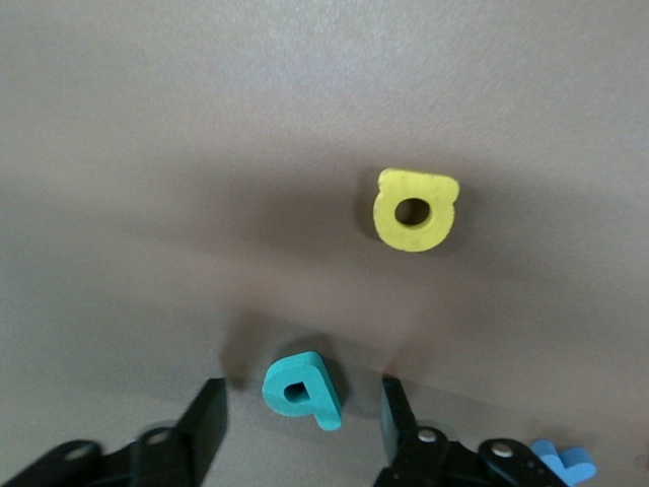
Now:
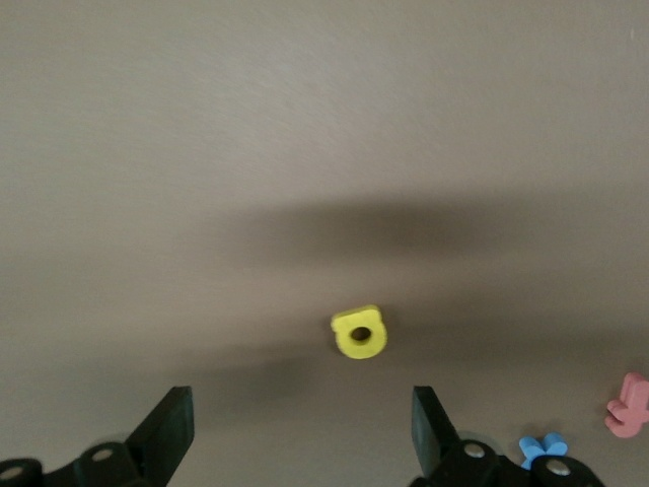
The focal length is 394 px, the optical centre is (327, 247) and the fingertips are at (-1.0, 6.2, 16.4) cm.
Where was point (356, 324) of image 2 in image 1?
[415, 193]
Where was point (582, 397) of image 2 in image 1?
[642, 419]
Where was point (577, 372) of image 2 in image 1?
out of view
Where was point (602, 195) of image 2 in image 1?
out of view
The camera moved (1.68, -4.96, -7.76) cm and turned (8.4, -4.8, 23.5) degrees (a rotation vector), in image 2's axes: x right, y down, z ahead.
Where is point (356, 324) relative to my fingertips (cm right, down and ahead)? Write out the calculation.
Same point in image 1: (415, 193)
Lens distortion: small
Corrected for the turn = (415, 193) rotated by (-8.4, 4.8, -23.5) degrees = (430, 212)
Disparity in y = 212 - 324 = -112 px
Pixels from centre = 212 - 247 = -35 px
Depth = (focal length * move down - pixels from centre * move ahead) / disparity = (394 * (-4.96) - (-35) * (-7.76)) / (-112) = (-1954.24 - 271.6) / (-112) = -2225.84 / (-112) = 19.9 cm
Right of the camera = (x - centre x) * depth / focal length = (356 - 327) * 19.9 / 394 = 1.5 cm
Down from the camera = (y - centre y) * depth / focal length = (324 - 247) * 19.9 / 394 = 3.9 cm
Offset = (right, down, depth) - fingertips = (1.5, 3.9, 19.9) - (-1.0, 6.2, 16.4) = (2.5, -2.3, 3.5) cm
Is that point where the fingertips would close? no
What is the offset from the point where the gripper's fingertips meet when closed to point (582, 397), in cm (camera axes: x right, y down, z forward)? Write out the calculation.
Same point in image 1: (642, 419)
Lens distortion: small
Corrected for the turn = (642, 419) rotated by (-8.4, 4.8, -23.5) degrees = (782, 336)
Disparity in x = 782 - 582 = 200 px
Pixels from centre = 782 - 327 = 455 px
Depth = (focal length * move right - pixels from centre * move ahead) / disparity = (394 * 1.68 - 455 * (-7.76)) / 200 = (661.92 - (-3530.8)) / 200 = 4192.72 / 200 = 21.0 cm
Right of the camera ≈ 13.8 cm
Down from the camera ≈ 8.0 cm
Offset = (right, down, depth) - fingertips = (13.8, 8.0, 21.0) - (-1.0, 6.2, 16.4) = (14.8, 1.8, 4.6) cm
Is that point where the fingertips would close? no
